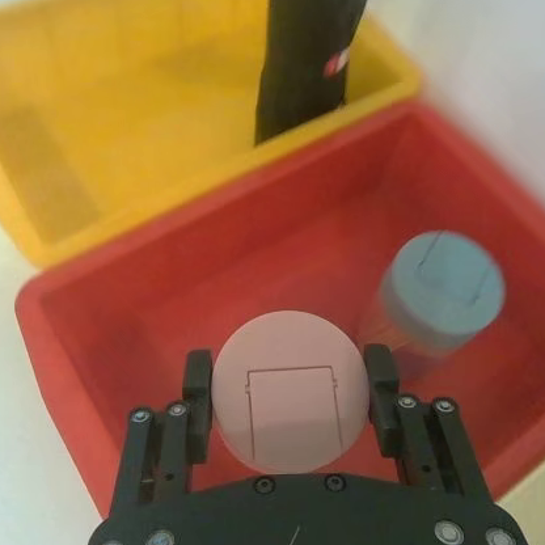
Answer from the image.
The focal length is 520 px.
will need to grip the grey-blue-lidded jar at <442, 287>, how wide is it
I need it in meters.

0.047 meters.

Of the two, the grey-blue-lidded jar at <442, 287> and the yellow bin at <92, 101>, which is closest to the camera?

The grey-blue-lidded jar.

